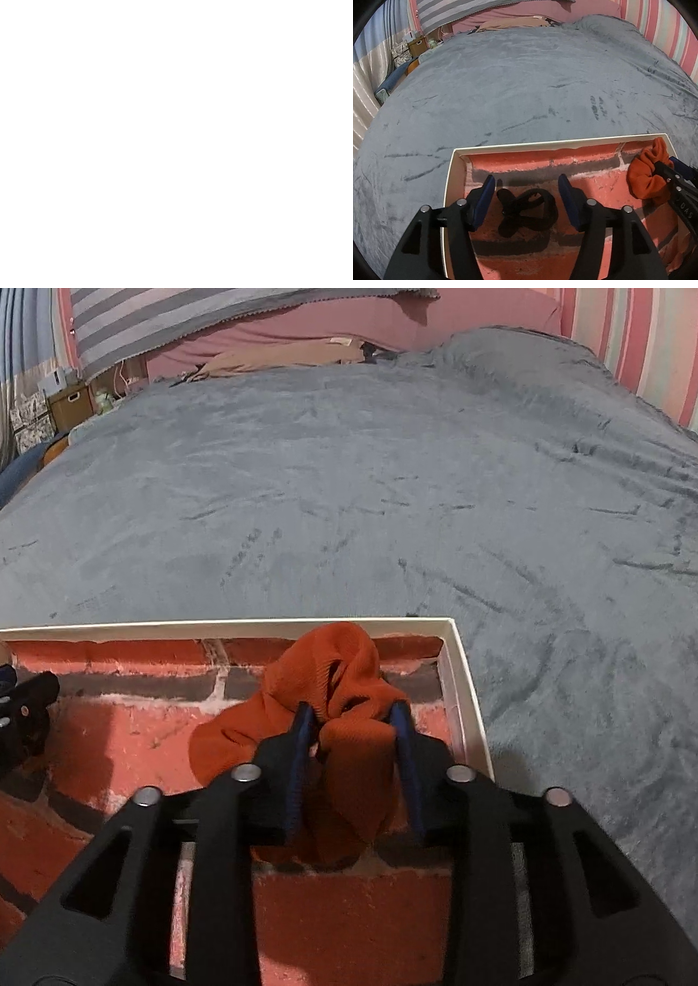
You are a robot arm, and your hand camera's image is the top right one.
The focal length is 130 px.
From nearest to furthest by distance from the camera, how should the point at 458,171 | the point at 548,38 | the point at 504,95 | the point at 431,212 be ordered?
the point at 431,212 < the point at 458,171 < the point at 504,95 < the point at 548,38

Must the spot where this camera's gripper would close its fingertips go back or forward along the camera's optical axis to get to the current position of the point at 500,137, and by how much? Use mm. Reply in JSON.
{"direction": "forward", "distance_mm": 51}

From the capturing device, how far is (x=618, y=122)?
7.45 inches

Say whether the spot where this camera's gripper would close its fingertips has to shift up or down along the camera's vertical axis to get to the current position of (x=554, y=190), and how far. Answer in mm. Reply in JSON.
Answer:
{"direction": "down", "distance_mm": 19}

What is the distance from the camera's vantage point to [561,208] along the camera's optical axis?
0.12m

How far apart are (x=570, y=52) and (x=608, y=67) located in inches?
5.55

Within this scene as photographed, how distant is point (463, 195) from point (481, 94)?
0.19 metres

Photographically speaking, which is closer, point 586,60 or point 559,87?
point 559,87

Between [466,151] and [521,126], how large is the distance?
87mm

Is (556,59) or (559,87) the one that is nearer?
(559,87)

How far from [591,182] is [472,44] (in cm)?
76.2

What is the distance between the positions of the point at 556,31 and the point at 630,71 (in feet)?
1.94

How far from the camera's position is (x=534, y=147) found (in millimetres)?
134

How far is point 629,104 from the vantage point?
0.726 feet

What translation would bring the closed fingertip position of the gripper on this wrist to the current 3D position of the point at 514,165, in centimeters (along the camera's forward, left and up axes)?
(2.1, 1.3, 0.6)

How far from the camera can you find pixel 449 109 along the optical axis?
221 mm

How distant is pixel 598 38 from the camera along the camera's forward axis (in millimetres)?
612

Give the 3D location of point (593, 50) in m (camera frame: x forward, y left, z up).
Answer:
(0.424, -0.296, 0.397)

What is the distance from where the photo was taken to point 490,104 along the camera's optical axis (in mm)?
221

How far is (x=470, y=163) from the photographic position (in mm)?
150

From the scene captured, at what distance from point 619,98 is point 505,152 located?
0.27 metres

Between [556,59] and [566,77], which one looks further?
[556,59]

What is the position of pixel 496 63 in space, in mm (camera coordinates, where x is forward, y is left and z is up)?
(329, 86, 227)

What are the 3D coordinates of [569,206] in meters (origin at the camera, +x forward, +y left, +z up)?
(0.074, -0.028, -0.042)

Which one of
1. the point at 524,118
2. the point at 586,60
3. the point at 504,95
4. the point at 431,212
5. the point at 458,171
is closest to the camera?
the point at 431,212

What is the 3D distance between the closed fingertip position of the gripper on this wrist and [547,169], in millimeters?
32

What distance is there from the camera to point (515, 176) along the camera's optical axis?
0.14m
